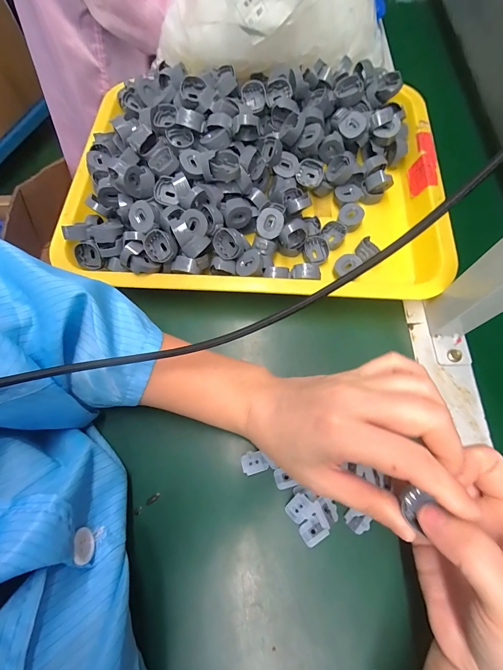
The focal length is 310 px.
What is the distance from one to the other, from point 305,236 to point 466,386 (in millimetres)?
201

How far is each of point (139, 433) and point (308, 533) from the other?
0.17m

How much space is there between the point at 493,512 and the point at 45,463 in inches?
11.07

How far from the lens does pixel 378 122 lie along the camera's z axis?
1.072ft

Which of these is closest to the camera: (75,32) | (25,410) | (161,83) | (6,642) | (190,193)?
(6,642)

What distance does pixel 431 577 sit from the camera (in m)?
0.18

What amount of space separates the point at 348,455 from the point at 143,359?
14.0 centimetres

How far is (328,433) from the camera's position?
0.16 m

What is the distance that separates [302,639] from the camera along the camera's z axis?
215 mm

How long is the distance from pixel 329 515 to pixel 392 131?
1.246 ft

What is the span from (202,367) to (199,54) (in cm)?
35.9

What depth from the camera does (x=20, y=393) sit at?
186mm

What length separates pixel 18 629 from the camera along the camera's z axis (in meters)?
0.15

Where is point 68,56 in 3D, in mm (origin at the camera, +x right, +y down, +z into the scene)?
(-294, -448, 489)

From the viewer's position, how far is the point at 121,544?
20.8 centimetres

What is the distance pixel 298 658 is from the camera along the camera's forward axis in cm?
20.9

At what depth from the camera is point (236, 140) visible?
0.30 m

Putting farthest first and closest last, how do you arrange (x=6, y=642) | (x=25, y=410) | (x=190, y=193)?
(x=190, y=193)
(x=25, y=410)
(x=6, y=642)

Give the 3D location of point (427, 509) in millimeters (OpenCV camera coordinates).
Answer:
(91, 90, 158)

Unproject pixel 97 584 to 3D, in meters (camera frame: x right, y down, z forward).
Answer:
(-0.095, 0.154, 0.188)

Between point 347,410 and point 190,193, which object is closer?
point 347,410

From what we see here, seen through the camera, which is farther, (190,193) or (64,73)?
(64,73)
